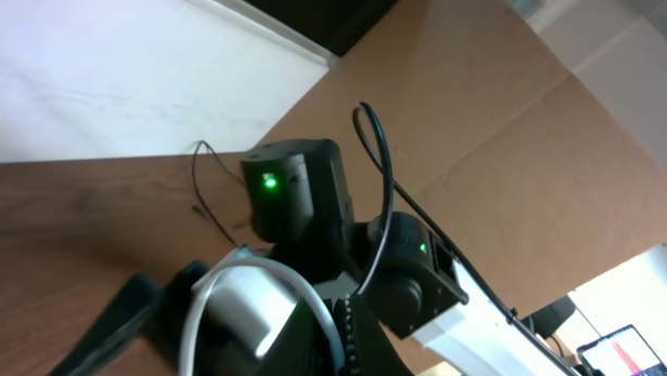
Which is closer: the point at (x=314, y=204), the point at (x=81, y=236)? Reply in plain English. Between the point at (x=314, y=204) and the point at (x=81, y=236), the one more in the foreground is the point at (x=314, y=204).
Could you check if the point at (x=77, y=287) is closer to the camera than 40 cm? no
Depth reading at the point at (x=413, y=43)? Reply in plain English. In this image, the depth of the point at (x=413, y=43) is roughly 88.2 cm.
